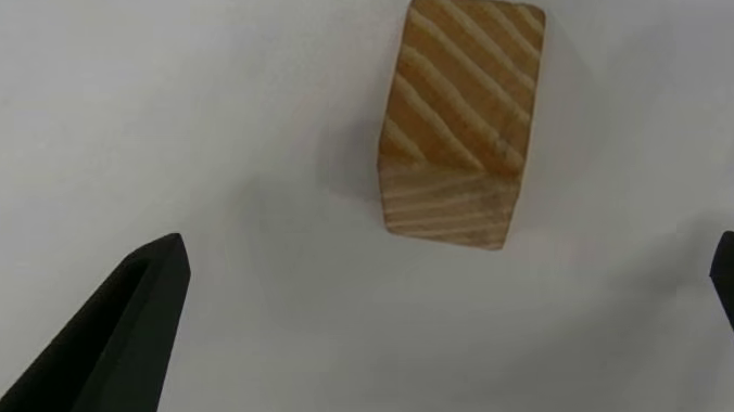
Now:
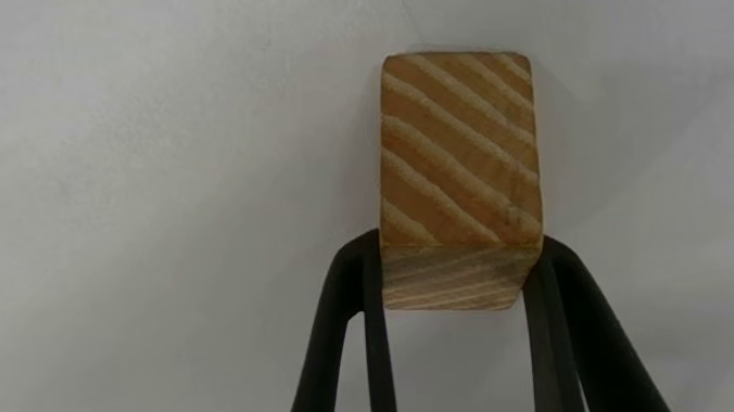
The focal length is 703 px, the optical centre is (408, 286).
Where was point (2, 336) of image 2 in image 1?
[12, 276]
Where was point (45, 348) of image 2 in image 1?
[53, 287]
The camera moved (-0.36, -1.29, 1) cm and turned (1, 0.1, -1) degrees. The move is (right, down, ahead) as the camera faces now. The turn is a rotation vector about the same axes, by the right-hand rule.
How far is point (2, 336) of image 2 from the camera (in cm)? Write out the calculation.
In image 1: (12, 276)
Lens distortion: small
Without the rotation = (12, 276) rotated by (-1, -0.1, 1) degrees = (11, 281)
Shift in y = 281 − 336 = -55 px
Pixels from centre = 281 − 286 = -5 px
Depth = (focal length × move down − pixels from centre × move ahead) ÷ shift = (703 × (-1.29) − (-5) × 1) ÷ (-55) = (-906.87 − (-5)) ÷ (-55) = -901.87 ÷ (-55) = 16.4 cm
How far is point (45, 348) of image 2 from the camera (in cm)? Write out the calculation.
In image 1: (53, 287)
Lens distortion: small
Without the rotation = (53, 287) rotated by (-1, -0.1, 1) degrees = (51, 293)
Shift in y = 293 − 348 = -55 px
Pixels from centre = 293 − 286 = 7 px
Depth = (focal length × move down − pixels from centre × move ahead) ÷ shift = (703 × (-1.29) − 7 × 1) ÷ (-55) = (-906.87 − 7) ÷ (-55) = -913.87 ÷ (-55) = 16.6 cm
